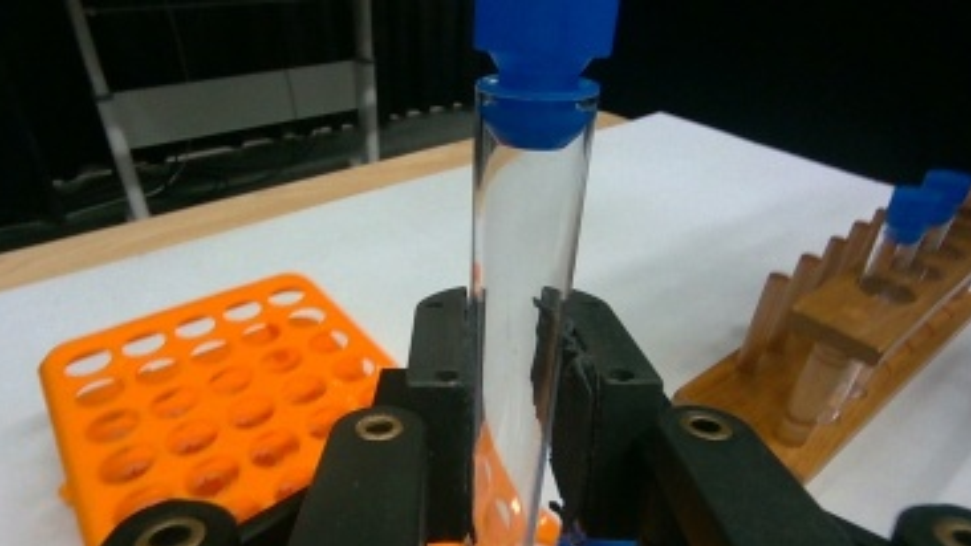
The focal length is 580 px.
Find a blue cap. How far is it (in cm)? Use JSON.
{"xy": [911, 205], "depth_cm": 22.1}
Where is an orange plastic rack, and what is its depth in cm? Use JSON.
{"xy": [202, 393], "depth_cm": 23.1}
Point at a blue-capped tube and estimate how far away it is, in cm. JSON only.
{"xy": [542, 38], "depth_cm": 5.5}
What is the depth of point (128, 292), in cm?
36.9
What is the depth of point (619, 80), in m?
1.347
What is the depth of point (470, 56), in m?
2.597
